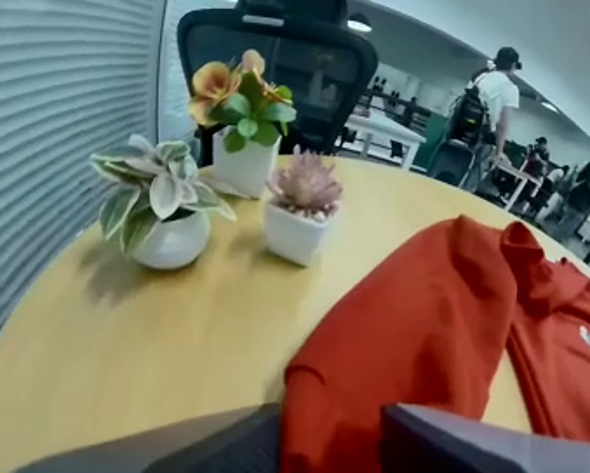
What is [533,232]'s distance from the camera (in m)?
0.510

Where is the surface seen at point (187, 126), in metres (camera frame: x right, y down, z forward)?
(-0.376, -0.388, 0.883)

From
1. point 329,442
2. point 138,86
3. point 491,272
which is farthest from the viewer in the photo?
point 138,86

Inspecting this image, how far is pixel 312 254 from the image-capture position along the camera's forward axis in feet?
0.663

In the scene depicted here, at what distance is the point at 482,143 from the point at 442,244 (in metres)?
1.844

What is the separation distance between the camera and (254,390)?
12.0cm

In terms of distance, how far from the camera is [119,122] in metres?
0.516

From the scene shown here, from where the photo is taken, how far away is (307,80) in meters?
0.623

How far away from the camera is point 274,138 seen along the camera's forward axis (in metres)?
0.242

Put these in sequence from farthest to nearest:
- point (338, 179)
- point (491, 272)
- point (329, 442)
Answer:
point (338, 179) > point (491, 272) > point (329, 442)

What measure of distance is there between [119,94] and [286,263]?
56.0 cm

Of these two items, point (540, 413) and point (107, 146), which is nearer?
point (540, 413)

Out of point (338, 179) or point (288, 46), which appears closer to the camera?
point (338, 179)

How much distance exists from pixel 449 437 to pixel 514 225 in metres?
0.286

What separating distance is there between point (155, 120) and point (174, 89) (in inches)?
5.26

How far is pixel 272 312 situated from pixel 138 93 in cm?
65.6

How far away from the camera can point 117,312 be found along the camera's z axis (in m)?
0.145

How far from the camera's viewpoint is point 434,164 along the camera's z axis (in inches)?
71.62

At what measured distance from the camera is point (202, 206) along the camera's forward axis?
0.500ft

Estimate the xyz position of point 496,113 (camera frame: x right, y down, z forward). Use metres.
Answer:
(1.366, -0.918, 1.470)

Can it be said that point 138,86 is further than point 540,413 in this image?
Yes

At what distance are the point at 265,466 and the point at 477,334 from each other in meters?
0.177

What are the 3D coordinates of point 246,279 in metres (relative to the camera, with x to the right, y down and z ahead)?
(-0.036, 0.031, 0.191)
